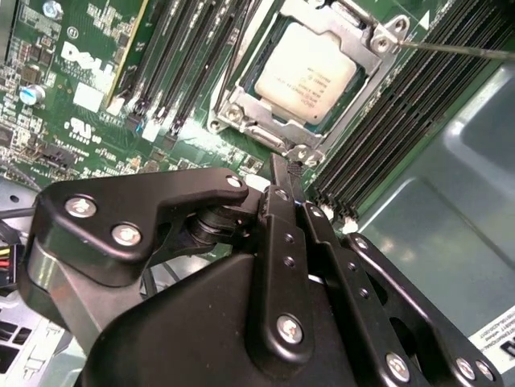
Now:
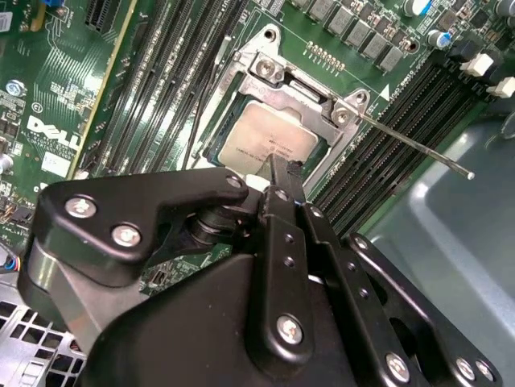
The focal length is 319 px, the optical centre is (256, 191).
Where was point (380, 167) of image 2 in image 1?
[415, 103]
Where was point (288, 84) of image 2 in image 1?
[329, 5]
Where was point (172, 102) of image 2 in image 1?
[210, 28]
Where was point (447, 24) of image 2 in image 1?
out of view
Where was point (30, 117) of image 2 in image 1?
[65, 43]
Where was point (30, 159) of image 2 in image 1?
[63, 91]
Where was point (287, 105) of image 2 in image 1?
[328, 28]
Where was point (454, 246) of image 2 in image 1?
[497, 172]
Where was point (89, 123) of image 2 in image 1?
[134, 32]
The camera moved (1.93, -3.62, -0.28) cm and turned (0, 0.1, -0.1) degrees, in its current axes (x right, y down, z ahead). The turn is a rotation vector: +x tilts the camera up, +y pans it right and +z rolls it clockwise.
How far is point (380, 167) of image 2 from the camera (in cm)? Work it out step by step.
In image 1: (415, 103)
Lens distortion: small
Corrected for the turn = (415, 103) rotated by (0, -0.1, 0.1) degrees = (414, 103)
Disparity in y = 103 - 167 = -64 px
Pixels from centre = 103 - 191 = -88 px
Depth = (focal length * move down - pixels from centre * move ahead) / disparity = (319 * (-3.62) - (-88) * (-0.28)) / (-64) = (-1154.78 - 24.64) / (-64) = -1179.42 / (-64) = 18.4 cm
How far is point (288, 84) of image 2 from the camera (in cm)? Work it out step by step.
In image 1: (329, 5)
Lens distortion: small
Corrected for the turn = (329, 5) rotated by (0, -0.1, 0.1) degrees = (329, 5)
Disparity in y = 5 - 84 = -79 px
Pixels from centre = 5 - 191 = -186 px
Depth = (focal length * move down - pixels from centre * move ahead) / disparity = (319 * (-3.62) - (-186) * (-0.28)) / (-79) = (-1154.78 - 52.08) / (-79) = -1206.86 / (-79) = 15.3 cm
